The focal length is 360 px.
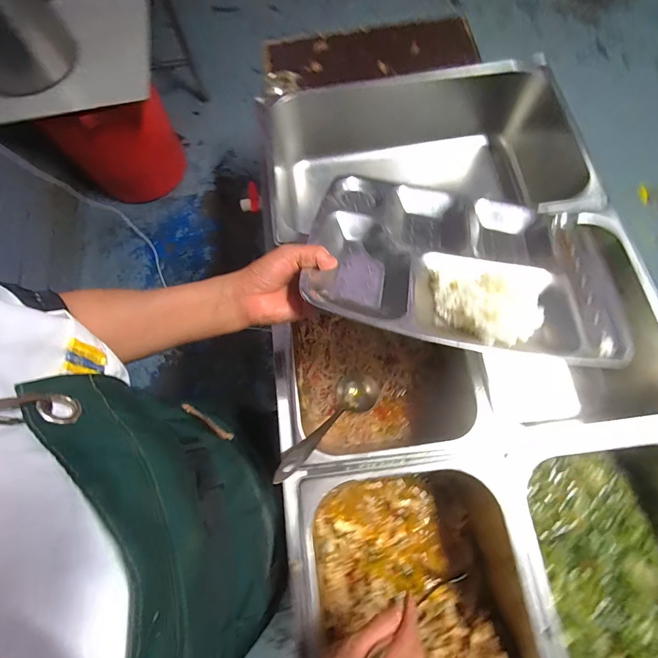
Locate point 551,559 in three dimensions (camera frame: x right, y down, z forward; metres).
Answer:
(0.314, 0.326, 0.506)

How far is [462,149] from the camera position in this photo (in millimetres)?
768

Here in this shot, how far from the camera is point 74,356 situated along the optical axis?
0.229m

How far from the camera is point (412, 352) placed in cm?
61.7

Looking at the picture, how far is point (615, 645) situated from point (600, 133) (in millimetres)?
2575

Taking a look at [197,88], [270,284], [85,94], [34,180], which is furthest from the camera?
[197,88]

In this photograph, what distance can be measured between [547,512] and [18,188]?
1.933 meters

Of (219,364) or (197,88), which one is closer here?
(219,364)

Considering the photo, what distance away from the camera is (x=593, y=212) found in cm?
55.9

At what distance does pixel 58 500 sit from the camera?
6.88 inches

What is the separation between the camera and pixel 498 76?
0.656 m

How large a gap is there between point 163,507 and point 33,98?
1.518 metres

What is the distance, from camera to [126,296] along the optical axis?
379 mm

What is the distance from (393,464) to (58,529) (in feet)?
1.217

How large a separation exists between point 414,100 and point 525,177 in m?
0.307

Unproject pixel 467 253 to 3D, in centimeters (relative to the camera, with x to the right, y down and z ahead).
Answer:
(16.2, -8.8, 41.9)

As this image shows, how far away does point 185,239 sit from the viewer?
166.3 cm

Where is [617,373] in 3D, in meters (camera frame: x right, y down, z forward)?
(0.466, 0.072, 0.579)

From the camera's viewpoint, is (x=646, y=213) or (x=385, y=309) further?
(x=646, y=213)

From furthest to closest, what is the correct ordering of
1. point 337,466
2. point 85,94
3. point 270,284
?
point 85,94 → point 337,466 → point 270,284

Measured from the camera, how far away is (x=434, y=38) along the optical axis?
101.7cm

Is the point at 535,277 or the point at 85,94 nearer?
the point at 535,277

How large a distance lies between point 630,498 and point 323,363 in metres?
0.493
